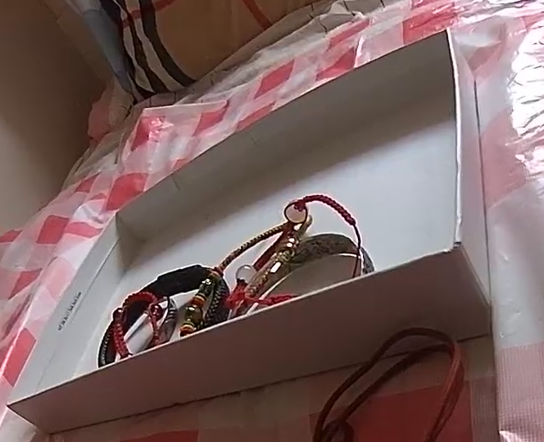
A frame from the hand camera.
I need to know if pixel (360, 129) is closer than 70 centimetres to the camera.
Yes.

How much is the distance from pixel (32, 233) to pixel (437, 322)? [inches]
32.4 inches.

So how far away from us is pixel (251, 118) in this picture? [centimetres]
58.9 centimetres.

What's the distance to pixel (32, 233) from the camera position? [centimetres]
81.3 centimetres.

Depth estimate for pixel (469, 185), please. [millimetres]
148 millimetres.

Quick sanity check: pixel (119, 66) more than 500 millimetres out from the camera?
Yes.

